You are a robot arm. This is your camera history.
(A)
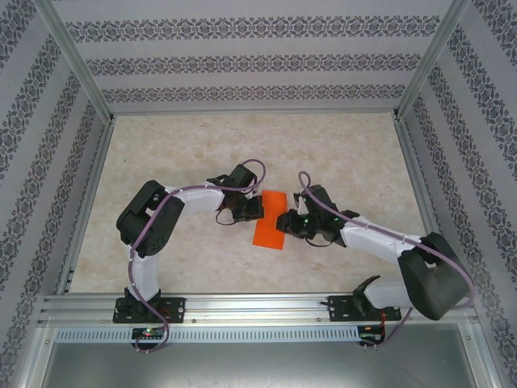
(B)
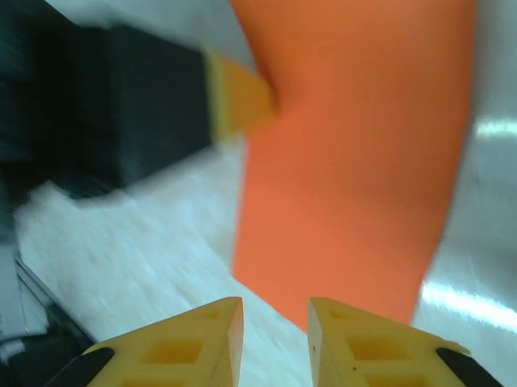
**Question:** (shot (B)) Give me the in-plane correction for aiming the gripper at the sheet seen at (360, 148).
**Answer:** 32 millimetres right and 30 millimetres up should do it.

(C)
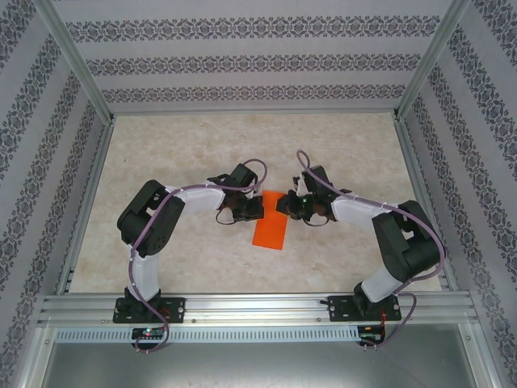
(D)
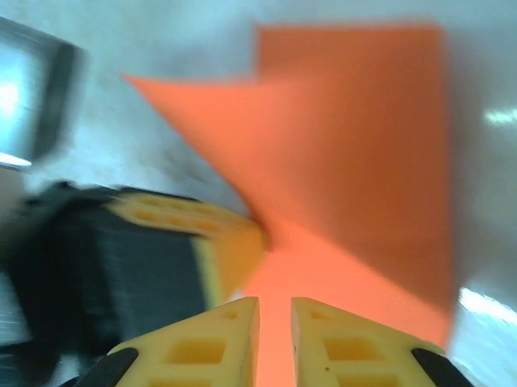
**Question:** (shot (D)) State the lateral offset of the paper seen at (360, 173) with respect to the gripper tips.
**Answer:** Something like 29 millimetres right.

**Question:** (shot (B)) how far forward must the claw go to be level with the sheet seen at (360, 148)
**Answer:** 52 millimetres or so.

